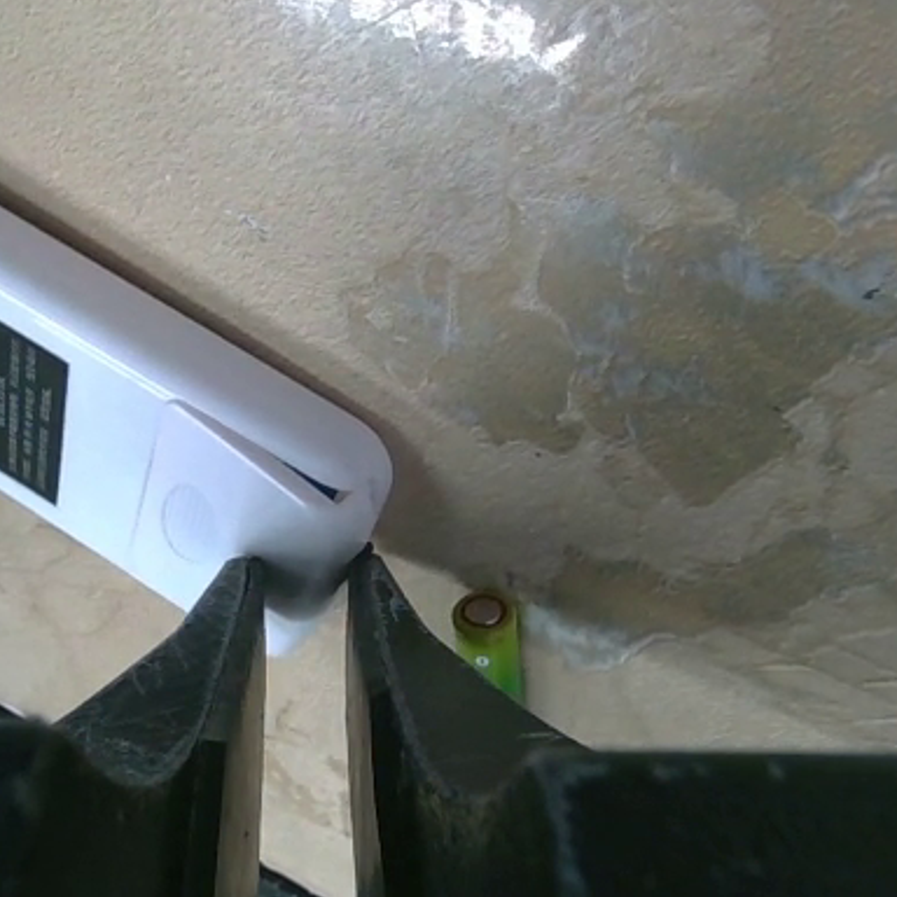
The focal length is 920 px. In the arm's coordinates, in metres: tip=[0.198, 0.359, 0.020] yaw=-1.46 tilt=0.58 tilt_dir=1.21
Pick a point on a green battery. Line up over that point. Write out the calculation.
Green battery: pixel (487, 622)
Spot straight below the gripper: (306, 573)
Error right in the picture: about 0.028 m
Error up in the picture: about -0.003 m
Picture right, in the arm's axes = (cos(yaw), sin(yaw)) = (cos(-1.46), sin(-1.46)) = (0.111, -0.994)
Picture up, in the arm's axes = (-sin(yaw), cos(yaw)) = (0.994, 0.111)
Move = error right * picture right + error up * picture up = 0.028 * (0.111, -0.994) + (-0.003) * (0.994, 0.111) = (0.000, -0.028) m
Target = tip + move = (0.198, 0.359) + (0.000, -0.028) = (0.198, 0.331) m
Length of the move = sqrt(0.000^2 + (-0.028)^2) = 0.028 m
Lined up before moving (within 0.02 m)? 0.028 >= 0.02, so no
